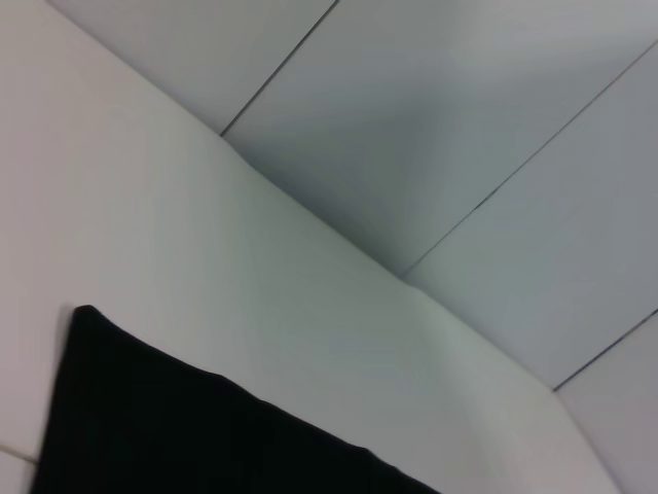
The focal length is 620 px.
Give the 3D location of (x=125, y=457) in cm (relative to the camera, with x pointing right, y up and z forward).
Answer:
(-10.1, -10.6, 32.6)

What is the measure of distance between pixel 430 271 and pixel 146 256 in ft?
1.94

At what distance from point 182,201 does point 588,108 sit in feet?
1.98

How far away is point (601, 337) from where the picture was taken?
41.87 inches

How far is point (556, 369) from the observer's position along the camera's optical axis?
42.93 inches

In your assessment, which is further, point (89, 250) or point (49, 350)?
point (89, 250)

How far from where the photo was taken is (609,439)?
39.86 inches

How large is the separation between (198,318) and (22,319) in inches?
5.73

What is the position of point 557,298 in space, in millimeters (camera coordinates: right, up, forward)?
(382, -78, 1024)

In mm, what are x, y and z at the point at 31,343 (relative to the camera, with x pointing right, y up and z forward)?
(-155, -49, 337)

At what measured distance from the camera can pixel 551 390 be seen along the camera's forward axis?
3.628 feet

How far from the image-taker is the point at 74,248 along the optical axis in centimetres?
42.3

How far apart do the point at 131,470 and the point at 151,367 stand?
77mm

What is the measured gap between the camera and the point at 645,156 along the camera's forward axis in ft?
3.03

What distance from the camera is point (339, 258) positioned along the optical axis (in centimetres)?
80.3

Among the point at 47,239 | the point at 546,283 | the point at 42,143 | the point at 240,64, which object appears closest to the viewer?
the point at 47,239

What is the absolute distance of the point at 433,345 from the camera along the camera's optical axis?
824 mm

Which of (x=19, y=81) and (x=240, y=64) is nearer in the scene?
(x=19, y=81)

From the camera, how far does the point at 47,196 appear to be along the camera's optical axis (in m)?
0.45

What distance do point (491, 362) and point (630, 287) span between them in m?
0.27

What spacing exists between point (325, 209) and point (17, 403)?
0.64 m

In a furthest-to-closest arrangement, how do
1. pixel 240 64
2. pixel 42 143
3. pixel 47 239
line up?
1. pixel 240 64
2. pixel 42 143
3. pixel 47 239

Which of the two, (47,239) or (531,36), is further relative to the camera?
(531,36)
